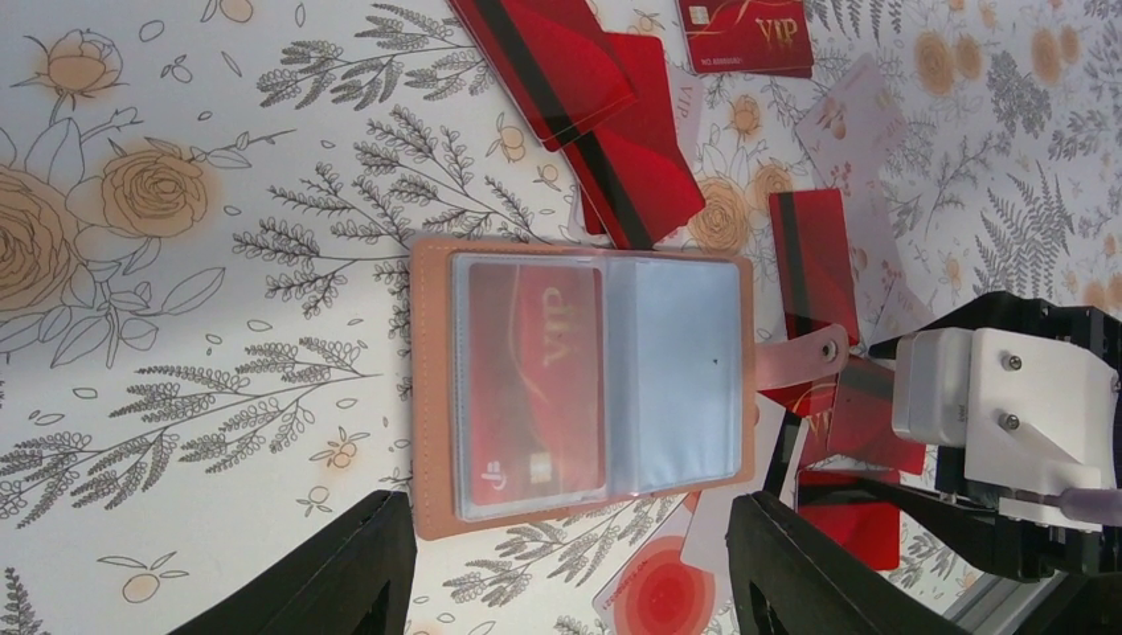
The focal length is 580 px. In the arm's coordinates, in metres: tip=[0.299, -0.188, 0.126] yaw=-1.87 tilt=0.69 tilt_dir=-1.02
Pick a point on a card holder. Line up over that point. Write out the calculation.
Card holder: at (586, 347)
Going straight down, the gripper lands at: (417, 439)
Gap right in the image ≈ 0.064 m
Gap up in the image ≈ 0.030 m
Image right, in the arm's axes = (cos(yaw), sin(yaw)) = (cos(-1.87), sin(-1.87)) = (-0.295, -0.956)
Image up, in the arm's axes = (-sin(yaw), cos(yaw)) = (0.956, -0.295)
Move = gap right · image right + gap up · image up = 0.064 · (-0.295, -0.956) + 0.030 · (0.956, -0.295) = (0.010, -0.070) m
New position = tip + move = (0.299, -0.188) + (0.010, -0.070) = (0.309, -0.258) m
Length of the move = √(0.010² + (-0.070)²) = 0.071 m
Already lined up (within 0.02 m)? 0.071 ≥ 0.02, so no
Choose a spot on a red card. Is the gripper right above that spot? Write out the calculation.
Red card: at (745, 33)
Going straight down, the gripper lands at: (417, 439)
Gap right in the image ≈ 0.161 m
Gap up in the image ≈ 0.185 m
Image right, in the arm's axes = (cos(yaw), sin(yaw)) = (cos(-1.87), sin(-1.87)) = (-0.295, -0.956)
Image up, in the arm's axes = (-sin(yaw), cos(yaw)) = (0.956, -0.295)
Move = gap right · image right + gap up · image up = 0.161 · (-0.295, -0.956) + 0.185 · (0.956, -0.295) = (0.129, -0.208) m
New position = tip + move = (0.299, -0.188) + (0.129, -0.208) = (0.428, -0.396) m
Length of the move = √(0.129² + (-0.208)²) = 0.245 m
Lined up (within 0.02 m)? 0.245 ≥ 0.02, so no
